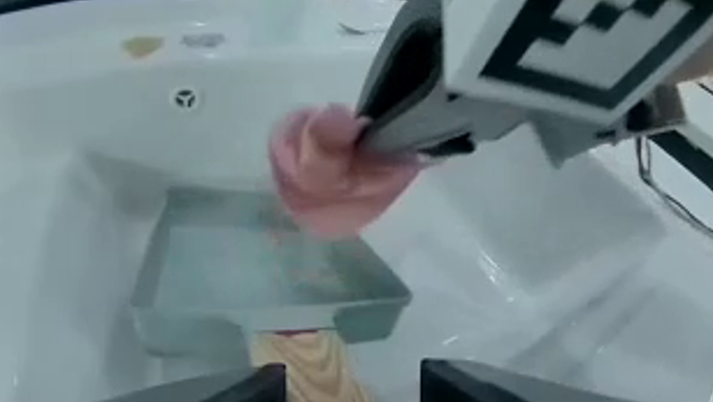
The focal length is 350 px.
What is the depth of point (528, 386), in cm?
7.2
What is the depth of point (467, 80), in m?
0.09
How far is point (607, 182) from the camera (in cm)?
25.1
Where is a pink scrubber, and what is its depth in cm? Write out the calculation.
Pixel: (333, 184)
Edge pixels: (274, 130), (382, 210)
Size in the image = sqrt((382 - 274)**2 + (210 - 130)**2) = 134 px
True size ~ 7.8 cm
Distance = focal length * true size / size in the image = 350 * 7.8 / 134 = 20.4 cm
